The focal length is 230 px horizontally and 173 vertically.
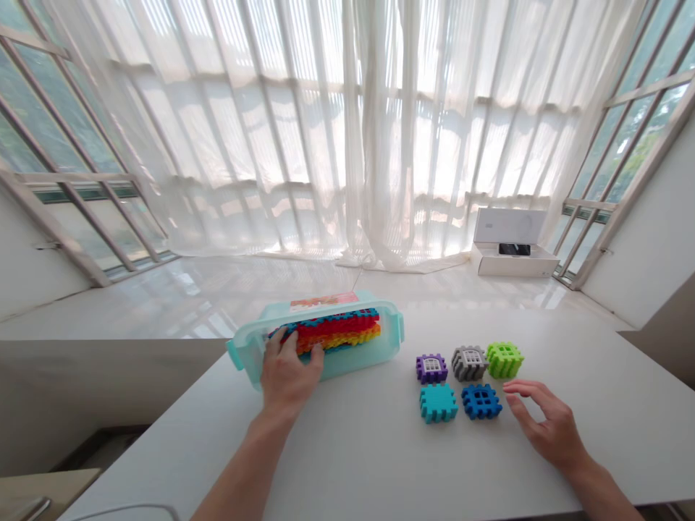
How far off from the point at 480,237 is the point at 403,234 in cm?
40.8

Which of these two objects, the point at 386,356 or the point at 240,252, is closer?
the point at 386,356

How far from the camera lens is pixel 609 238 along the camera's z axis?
0.558 metres

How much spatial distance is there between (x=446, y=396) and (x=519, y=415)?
0.350ft

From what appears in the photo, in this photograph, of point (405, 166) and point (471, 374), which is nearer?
point (471, 374)

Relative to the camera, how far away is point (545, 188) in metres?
0.817

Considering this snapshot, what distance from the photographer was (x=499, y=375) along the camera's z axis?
35.4 cm

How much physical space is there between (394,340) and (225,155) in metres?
1.111

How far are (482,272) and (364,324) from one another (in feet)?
2.254

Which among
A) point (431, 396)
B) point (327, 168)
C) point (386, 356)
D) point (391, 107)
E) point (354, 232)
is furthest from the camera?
point (354, 232)

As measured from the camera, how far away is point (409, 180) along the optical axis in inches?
34.51

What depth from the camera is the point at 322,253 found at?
1.236m

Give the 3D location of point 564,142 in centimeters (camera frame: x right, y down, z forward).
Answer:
(82.5, -63.0, 70.1)

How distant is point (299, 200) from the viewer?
1152 millimetres

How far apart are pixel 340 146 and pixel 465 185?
53.3 centimetres

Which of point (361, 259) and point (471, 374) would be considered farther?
point (361, 259)

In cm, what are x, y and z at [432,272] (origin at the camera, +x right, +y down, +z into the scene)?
(38.3, 7.2, 100.6)

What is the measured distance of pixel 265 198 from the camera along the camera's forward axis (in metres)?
1.159

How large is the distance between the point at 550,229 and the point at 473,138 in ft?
2.041

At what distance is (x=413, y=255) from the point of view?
1.126 meters

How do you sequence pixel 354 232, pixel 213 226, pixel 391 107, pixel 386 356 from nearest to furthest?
pixel 386 356 → pixel 391 107 → pixel 354 232 → pixel 213 226

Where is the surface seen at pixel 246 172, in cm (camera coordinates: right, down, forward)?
(-37.7, -46.3, 112.1)

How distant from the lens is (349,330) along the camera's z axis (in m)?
0.487
